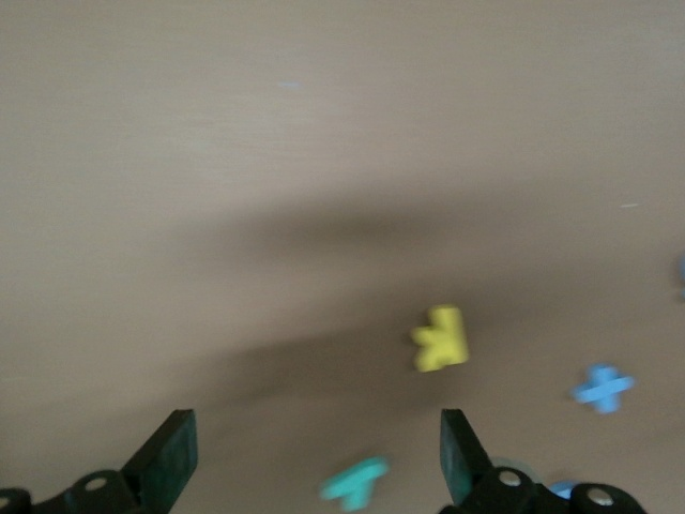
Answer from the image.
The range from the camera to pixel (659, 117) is 22.1 cm.
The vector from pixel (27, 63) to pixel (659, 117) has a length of 31.6 cm.
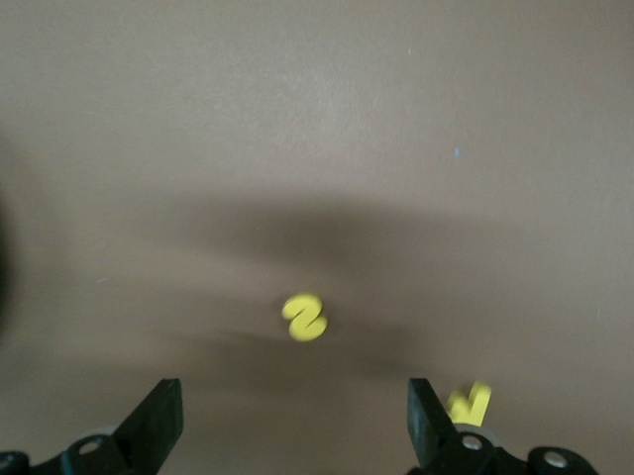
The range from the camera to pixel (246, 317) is 21.7 cm.
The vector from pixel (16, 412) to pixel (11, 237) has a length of 10.5 cm.
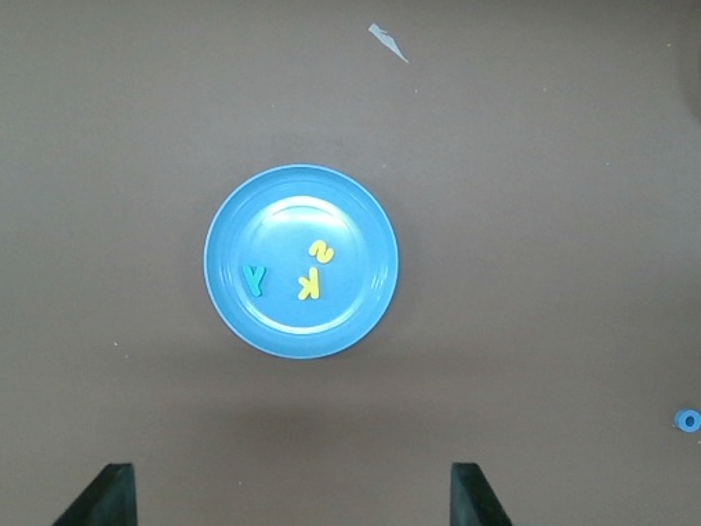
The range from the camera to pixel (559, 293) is 58.0 cm.
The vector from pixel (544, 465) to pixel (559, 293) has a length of 19.0 cm.
